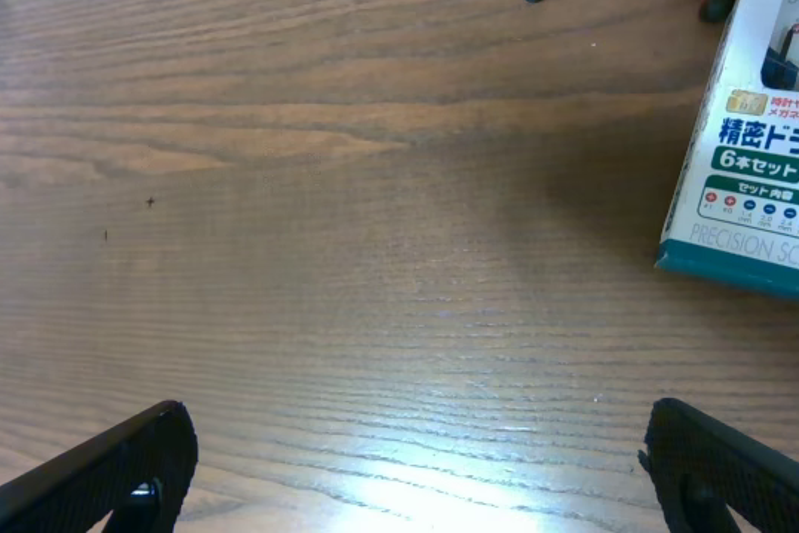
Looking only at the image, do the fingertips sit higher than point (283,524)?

Yes

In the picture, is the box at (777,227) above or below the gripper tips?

Above

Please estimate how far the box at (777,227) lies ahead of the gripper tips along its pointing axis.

9 centimeters

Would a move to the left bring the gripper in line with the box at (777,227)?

No

